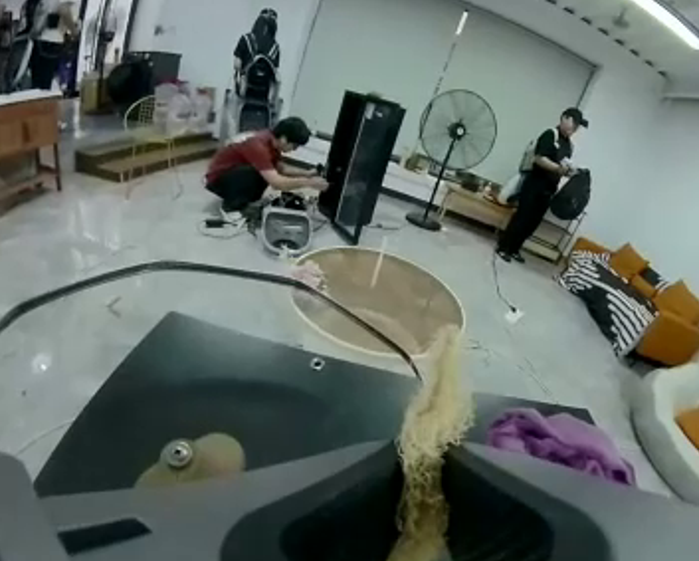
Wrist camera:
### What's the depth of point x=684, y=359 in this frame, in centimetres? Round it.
146 centimetres

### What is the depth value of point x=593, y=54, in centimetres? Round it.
230 centimetres

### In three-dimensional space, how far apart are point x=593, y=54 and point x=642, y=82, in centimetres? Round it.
76 centimetres

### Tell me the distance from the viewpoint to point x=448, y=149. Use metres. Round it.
2.86 metres

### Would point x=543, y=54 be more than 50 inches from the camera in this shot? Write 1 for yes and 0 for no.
1

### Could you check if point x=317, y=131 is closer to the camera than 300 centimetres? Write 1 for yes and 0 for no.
0

